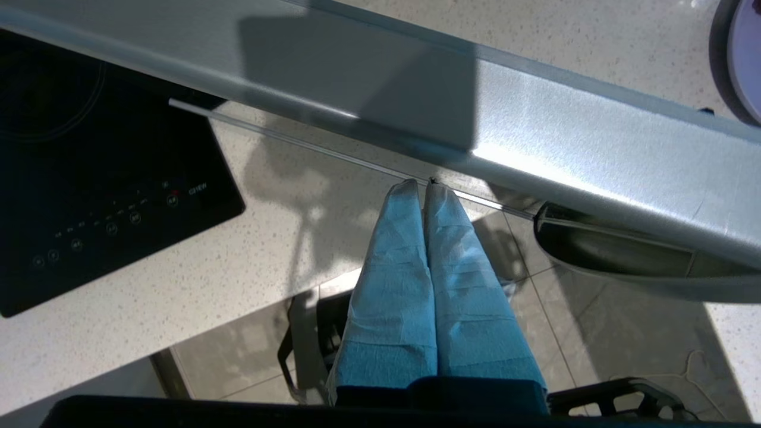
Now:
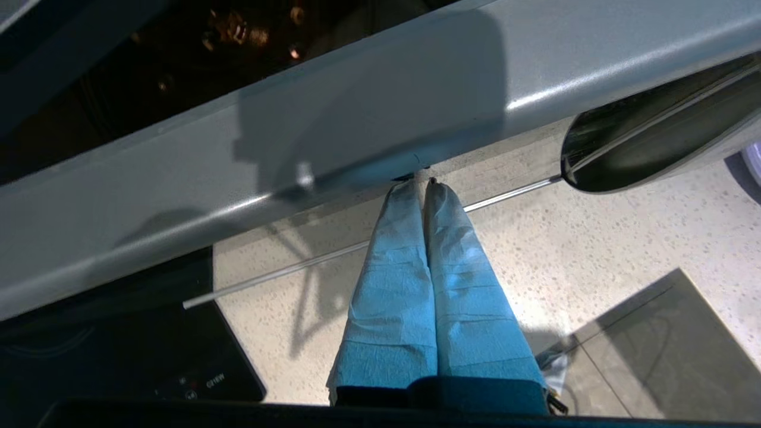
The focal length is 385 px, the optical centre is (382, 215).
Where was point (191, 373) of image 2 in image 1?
[174, 179]
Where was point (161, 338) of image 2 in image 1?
[148, 142]
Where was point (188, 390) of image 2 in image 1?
[170, 195]
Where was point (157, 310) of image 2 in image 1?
[147, 114]
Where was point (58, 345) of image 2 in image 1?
[41, 135]
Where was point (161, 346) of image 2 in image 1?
[147, 150]
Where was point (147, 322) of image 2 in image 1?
[135, 125]
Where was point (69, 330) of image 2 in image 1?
[53, 122]
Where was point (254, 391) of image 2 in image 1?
[234, 203]
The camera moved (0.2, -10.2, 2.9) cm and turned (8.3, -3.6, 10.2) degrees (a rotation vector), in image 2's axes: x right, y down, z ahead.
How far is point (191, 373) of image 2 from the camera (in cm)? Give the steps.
Match in image 1: (174, 179)
Lens distortion: small
Without the rotation = (174, 179) rotated by (-8.3, 3.6, -10.2) degrees = (205, 269)
Parallax in y = 269 - 373 = -104 px
Pixels from centre = 269 - 215 = 54 px
Depth = (focal length * move down - pixels from centre * move ahead) / parallax = (385 * (-10.2) - 54 * 2.9) / (-104) = (-3927 - 156.6) / (-104) = -4083.6 / (-104) = 39.3 cm
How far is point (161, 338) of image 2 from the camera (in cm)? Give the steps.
Match in image 1: (148, 142)
Lens distortion: small
Without the rotation = (148, 142) rotated by (-8.3, 3.6, -10.2) degrees = (178, 238)
Parallax in y = 238 - 338 = -100 px
Pixels from centre = 238 - 215 = 23 px
Depth = (focal length * move down - pixels from centre * move ahead) / parallax = (385 * (-10.2) - 23 * 2.9) / (-100) = (-3927 - 66.7) / (-100) = -3993.7 / (-100) = 39.9 cm
